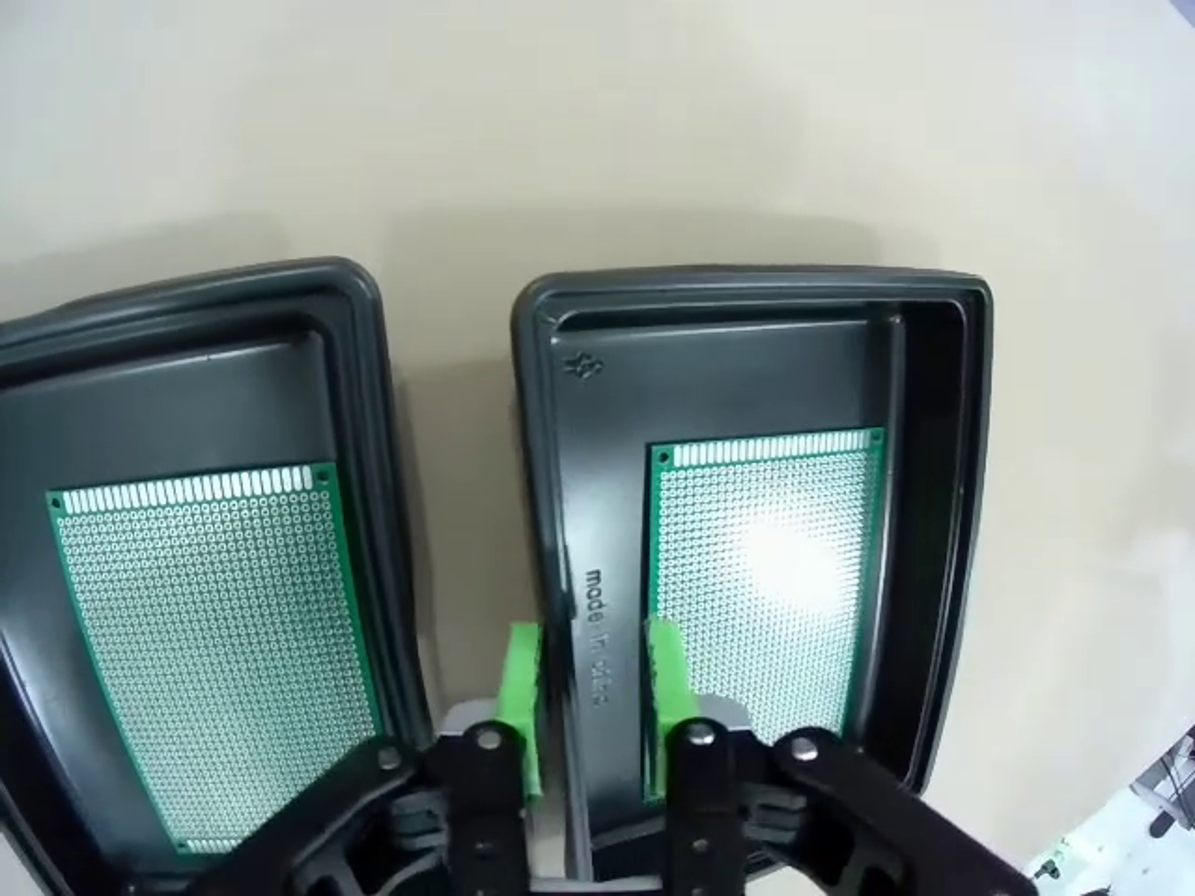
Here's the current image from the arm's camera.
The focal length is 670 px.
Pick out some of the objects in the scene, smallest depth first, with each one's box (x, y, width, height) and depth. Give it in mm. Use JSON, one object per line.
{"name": "black plastic tray", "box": [0, 259, 431, 635], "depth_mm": 141}
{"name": "green perforated circuit board", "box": [47, 463, 334, 390], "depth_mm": 149}
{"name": "black plastic tray", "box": [512, 267, 479, 612], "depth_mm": 152}
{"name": "green perforated circuit board", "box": [648, 429, 237, 312], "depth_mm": 173}

